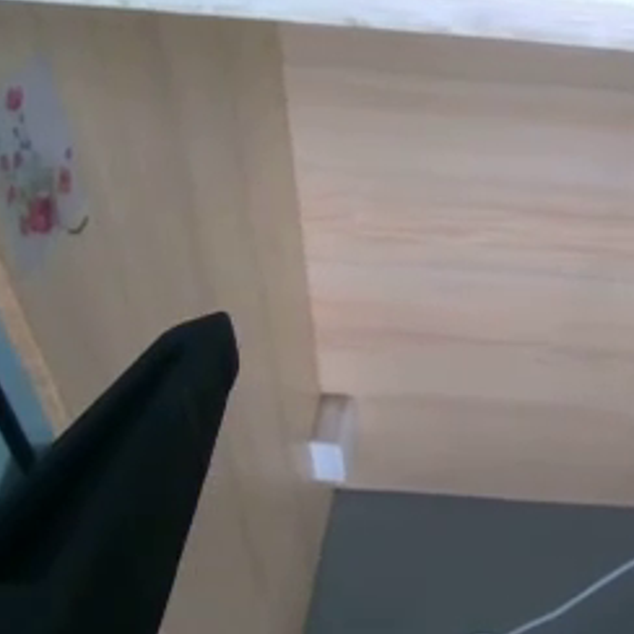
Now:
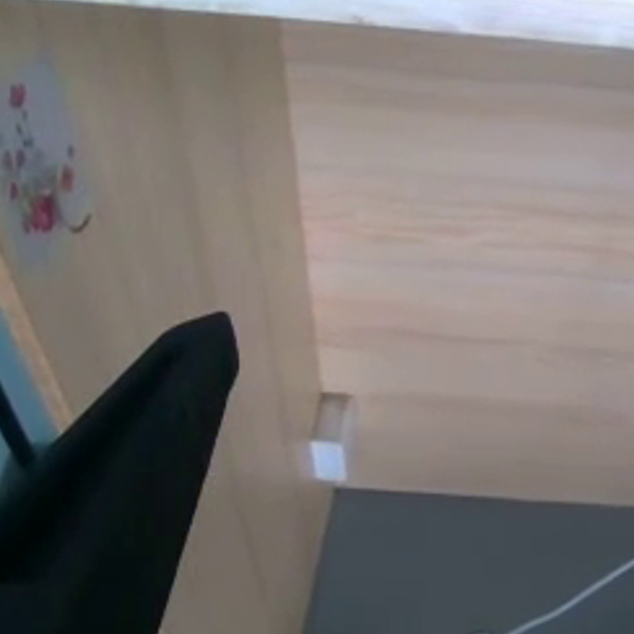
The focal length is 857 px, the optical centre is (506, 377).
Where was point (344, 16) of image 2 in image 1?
[337, 19]
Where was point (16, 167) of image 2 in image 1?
[13, 170]
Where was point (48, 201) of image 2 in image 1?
[45, 203]
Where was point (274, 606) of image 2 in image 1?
[274, 607]
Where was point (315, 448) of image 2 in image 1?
[314, 449]
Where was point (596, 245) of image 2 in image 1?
[594, 246]
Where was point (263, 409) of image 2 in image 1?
[262, 410]
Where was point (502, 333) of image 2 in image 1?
[502, 334]
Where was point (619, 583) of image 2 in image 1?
[619, 583]
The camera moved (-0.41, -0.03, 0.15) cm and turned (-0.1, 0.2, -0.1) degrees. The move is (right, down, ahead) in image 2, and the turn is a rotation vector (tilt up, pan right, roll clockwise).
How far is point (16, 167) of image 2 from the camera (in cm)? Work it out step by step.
Match in image 1: (13, 170)
Lens distortion: small
Without the rotation = (13, 170) rotated by (0.1, -0.2, 0.1) degrees = (9, 167)
Disparity in x = 9 − 16 = -7 px, too small to triangulate
Estimated depth ≈ 38.5 cm
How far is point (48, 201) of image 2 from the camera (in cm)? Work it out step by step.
Match in image 1: (45, 203)
Lens distortion: small
Without the rotation = (45, 203) rotated by (0.1, -0.2, 0.1) degrees = (41, 200)
Disparity in x = 41 − 48 = -7 px, too small to triangulate
Estimated depth ≈ 41.4 cm
